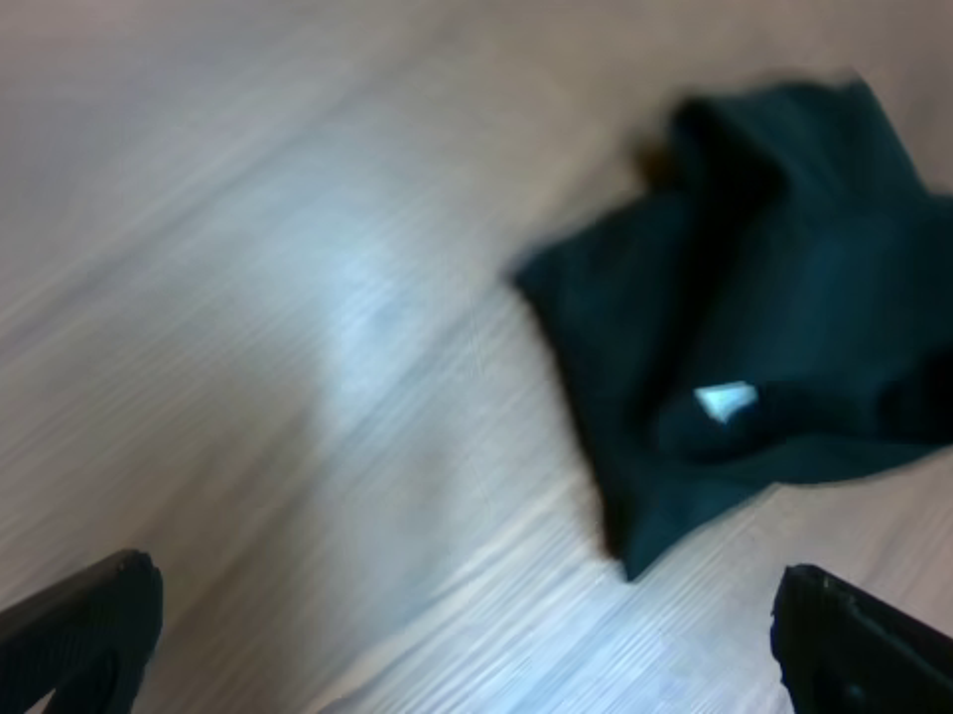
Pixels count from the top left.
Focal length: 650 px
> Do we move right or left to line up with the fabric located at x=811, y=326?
right
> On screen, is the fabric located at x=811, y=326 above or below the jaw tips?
above
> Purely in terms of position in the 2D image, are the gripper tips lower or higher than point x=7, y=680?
higher
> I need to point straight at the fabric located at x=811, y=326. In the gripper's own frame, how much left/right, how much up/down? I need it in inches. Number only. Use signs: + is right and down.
5.4, 1.2
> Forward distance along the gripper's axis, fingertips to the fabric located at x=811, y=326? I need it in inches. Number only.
6.6
